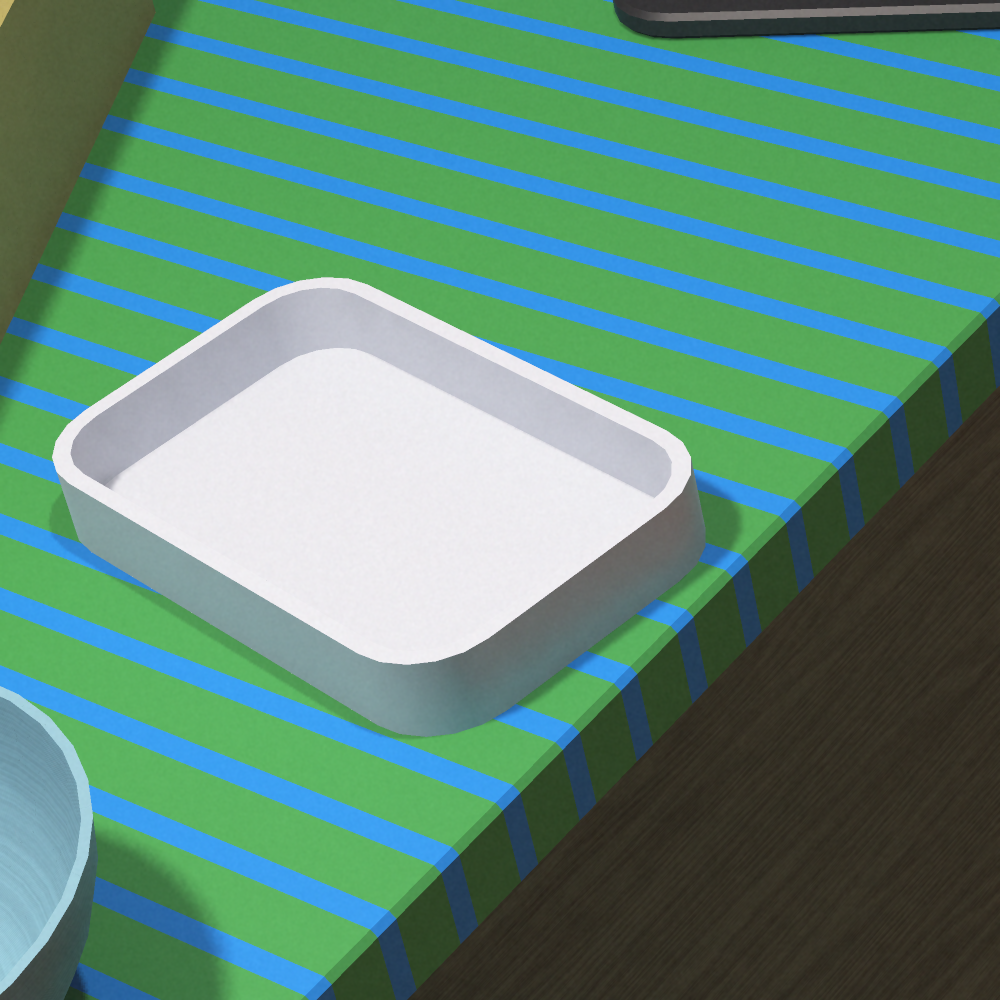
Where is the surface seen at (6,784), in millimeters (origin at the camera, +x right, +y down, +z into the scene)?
(-128, 74, 1008)

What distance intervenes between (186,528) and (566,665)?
0.14m

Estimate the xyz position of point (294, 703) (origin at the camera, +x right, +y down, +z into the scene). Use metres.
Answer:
(-0.057, 0.056, 1.074)

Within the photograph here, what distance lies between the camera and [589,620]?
1064 millimetres

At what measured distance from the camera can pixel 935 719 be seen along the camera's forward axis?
1.99 m

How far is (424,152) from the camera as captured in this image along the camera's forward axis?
4.230 ft

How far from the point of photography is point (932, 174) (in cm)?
122.1

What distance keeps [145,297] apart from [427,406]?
5.12 inches

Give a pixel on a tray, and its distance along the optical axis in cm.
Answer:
(382,503), 113.4 cm

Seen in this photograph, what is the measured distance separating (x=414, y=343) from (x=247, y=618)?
12.5 centimetres

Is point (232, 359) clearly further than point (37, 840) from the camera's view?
Yes

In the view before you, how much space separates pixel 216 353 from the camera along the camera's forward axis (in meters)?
1.18

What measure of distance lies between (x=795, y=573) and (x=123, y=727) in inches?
7.74

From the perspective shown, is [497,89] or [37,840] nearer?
[37,840]

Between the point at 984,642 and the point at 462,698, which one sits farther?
the point at 984,642

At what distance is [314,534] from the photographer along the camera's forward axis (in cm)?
112.9

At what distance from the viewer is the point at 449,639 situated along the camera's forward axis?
107.8 cm

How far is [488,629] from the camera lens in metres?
1.04
